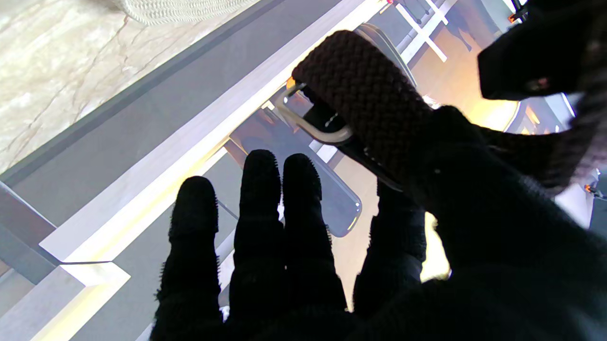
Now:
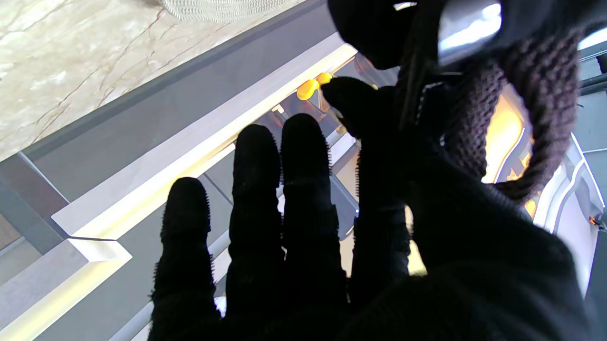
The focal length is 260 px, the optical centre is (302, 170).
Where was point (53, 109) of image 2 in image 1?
[24, 132]
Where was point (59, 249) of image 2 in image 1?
[52, 277]
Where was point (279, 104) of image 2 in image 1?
[269, 100]
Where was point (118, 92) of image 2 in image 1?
[94, 104]
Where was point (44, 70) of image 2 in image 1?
[3, 95]
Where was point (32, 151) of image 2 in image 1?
[9, 177]
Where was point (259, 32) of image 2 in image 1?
[240, 22]
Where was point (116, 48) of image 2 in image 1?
[83, 61]
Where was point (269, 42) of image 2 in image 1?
[252, 32]
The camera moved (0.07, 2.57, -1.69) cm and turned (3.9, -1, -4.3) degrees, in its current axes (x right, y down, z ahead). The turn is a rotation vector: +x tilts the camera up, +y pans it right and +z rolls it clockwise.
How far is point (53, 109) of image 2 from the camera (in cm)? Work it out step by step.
Match in image 1: (24, 132)
Lens distortion: too large to triangulate
Estimated depth ≈ 28.3 cm
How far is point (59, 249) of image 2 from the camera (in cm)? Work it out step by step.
Match in image 1: (52, 277)
Lens distortion: small
With the camera's turn undone = (52, 277) rotated by (-3.9, 1, 4.3) degrees = (46, 277)
Shift in y = 277 − 249 = 28 px
Pixels from centre = 277 − 170 = 107 px
Depth = (focal length × move down − pixels from centre × move ahead) ÷ shift = (260 × 2.57 − 107 × (-1.69)) ÷ 28 = (668.2 − (-180.83)) ÷ 28 = 849.03 ÷ 28 = 30.3 cm
